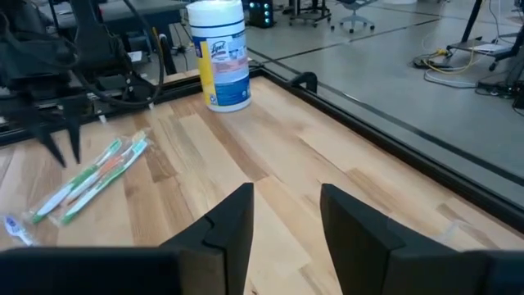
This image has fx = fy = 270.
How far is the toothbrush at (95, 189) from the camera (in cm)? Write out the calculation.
True span ≈ 19.1 cm
Endpoints: (61, 223), (146, 142)
Span in the image = √((146 - 61)² + (223 - 142)²) = 117 px
Depth = focal length · true span / span in the image = 270 · 19.1 / 117 = 44.1 cm
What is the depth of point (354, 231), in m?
0.074
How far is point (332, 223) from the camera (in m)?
0.090
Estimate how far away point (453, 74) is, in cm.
276.4
